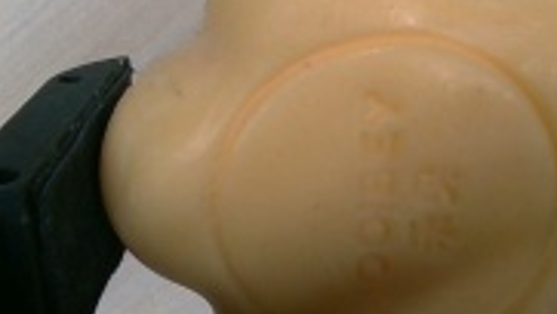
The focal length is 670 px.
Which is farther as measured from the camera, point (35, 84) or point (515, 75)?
point (35, 84)

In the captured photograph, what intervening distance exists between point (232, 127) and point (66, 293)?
2.7cm

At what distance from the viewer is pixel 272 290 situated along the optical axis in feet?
0.261

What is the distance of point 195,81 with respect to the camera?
7.9cm

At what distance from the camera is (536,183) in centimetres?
7.5

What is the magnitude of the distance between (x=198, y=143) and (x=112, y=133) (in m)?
0.014

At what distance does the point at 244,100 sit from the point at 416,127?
1.9 cm

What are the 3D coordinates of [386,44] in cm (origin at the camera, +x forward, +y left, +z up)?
(7.0, -1.1, 1.2)

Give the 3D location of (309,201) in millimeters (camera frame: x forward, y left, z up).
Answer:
(76, -4, -5)

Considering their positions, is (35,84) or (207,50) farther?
(35,84)

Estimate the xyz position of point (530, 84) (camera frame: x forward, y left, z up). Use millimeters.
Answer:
(72, -28, 8)

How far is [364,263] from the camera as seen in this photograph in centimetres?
7.8

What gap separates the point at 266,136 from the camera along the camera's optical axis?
0.074m

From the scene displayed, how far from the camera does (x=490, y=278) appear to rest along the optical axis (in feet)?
0.261

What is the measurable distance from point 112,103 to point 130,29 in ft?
0.260

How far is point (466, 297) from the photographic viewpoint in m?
0.080

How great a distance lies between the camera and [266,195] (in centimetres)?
7.6

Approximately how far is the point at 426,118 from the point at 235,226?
0.081ft

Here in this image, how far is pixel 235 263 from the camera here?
7.9 cm
